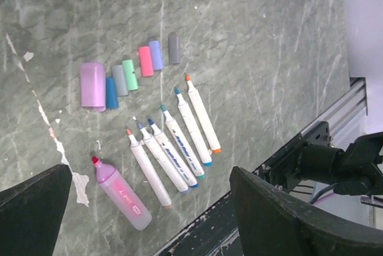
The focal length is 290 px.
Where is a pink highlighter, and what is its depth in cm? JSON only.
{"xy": [123, 196], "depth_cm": 29.9}
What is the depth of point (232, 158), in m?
0.41
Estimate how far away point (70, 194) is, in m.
0.28
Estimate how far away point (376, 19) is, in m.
0.58
